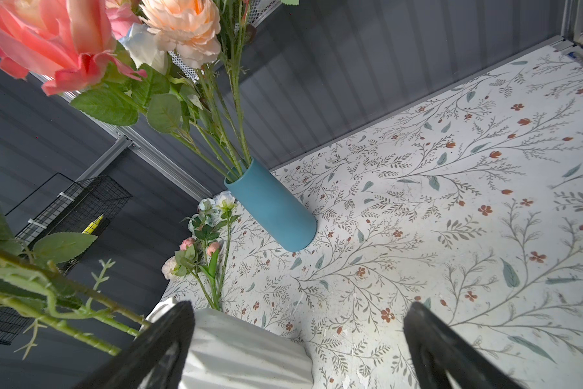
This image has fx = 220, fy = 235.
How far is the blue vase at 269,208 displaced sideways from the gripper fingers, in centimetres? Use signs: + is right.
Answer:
-5.4
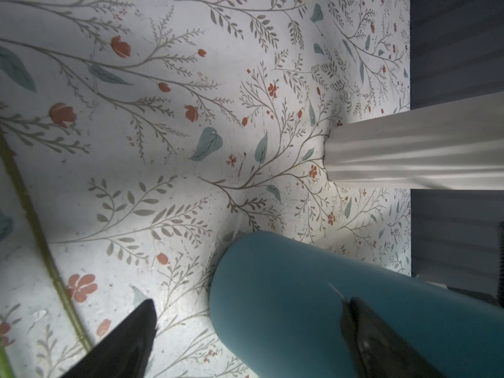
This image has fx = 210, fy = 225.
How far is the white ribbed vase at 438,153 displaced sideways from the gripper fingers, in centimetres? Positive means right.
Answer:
17.4
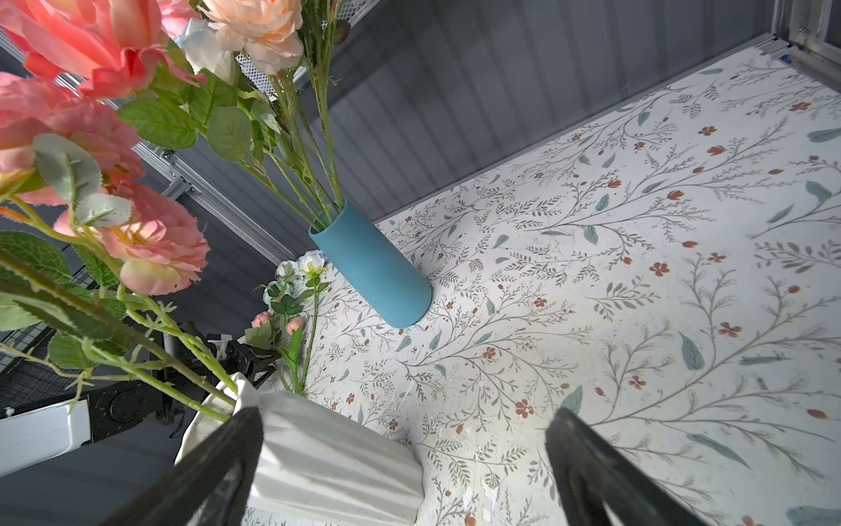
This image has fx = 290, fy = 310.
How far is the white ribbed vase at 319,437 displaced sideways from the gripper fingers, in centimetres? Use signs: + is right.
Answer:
-7.0
